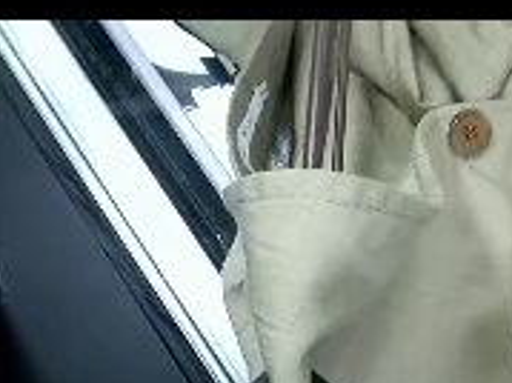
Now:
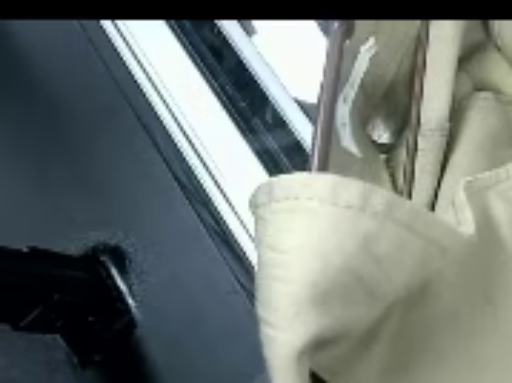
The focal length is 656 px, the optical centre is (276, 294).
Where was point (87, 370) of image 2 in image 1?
out of view
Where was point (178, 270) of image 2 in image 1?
[48, 244]
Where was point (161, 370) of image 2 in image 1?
[34, 341]
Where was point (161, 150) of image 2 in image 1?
[26, 125]
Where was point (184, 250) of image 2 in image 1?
[53, 225]
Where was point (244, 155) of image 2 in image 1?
[111, 133]
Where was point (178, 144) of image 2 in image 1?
[44, 120]
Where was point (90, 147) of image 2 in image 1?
out of view
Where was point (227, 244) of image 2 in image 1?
[96, 219]
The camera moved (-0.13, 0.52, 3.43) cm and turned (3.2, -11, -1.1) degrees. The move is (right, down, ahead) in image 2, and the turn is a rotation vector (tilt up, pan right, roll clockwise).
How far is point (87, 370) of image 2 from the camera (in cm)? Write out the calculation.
Match in image 1: out of view, so can't triangulate
Depth ≈ 43.1 cm
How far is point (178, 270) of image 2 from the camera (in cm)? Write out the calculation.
Match in image 1: (48, 244)
Lens distortion: small
With the camera's turn undone = (48, 244) rotated by (-3.2, 11, 1.1) degrees = (183, 279)
Shift in y = 279 − 270 = 9 px, too small to triangulate
Depth ≈ 40.9 cm
